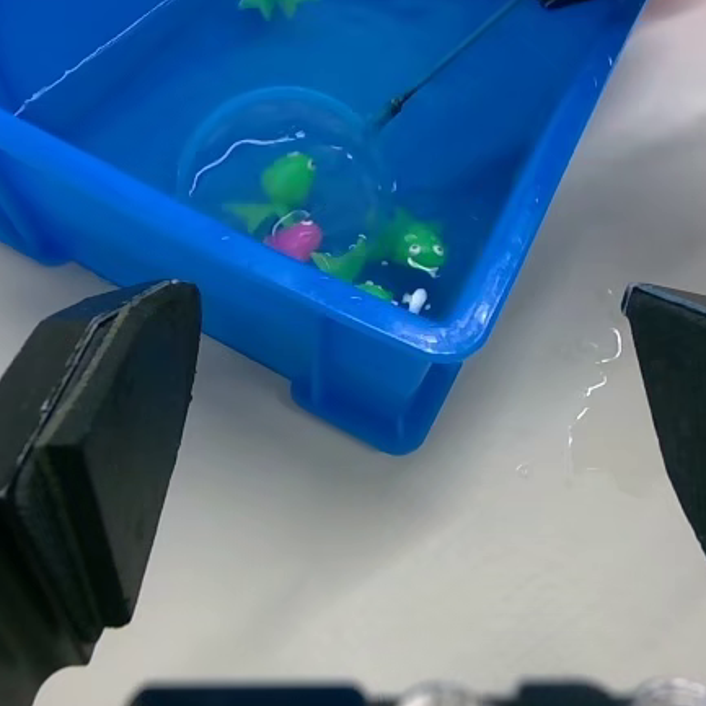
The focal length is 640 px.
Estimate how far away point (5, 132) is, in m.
0.16
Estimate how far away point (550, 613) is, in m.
0.20
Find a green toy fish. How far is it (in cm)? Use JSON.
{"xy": [289, 178], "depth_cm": 22.8}
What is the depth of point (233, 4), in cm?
27.7
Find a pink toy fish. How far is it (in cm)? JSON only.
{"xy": [300, 240], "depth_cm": 22.0}
